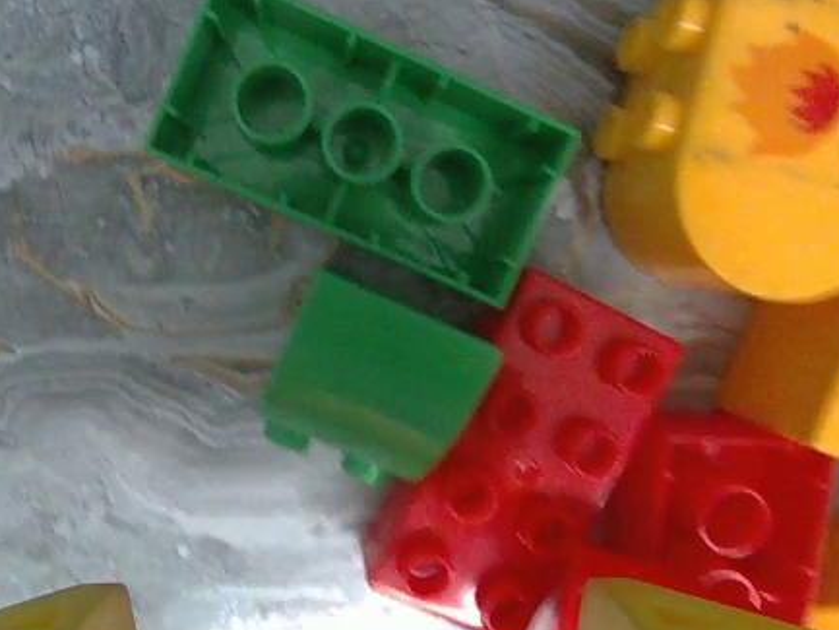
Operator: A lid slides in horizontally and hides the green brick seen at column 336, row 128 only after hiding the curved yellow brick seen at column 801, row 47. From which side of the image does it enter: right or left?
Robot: right
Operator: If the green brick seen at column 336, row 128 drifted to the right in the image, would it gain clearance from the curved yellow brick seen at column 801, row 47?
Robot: no
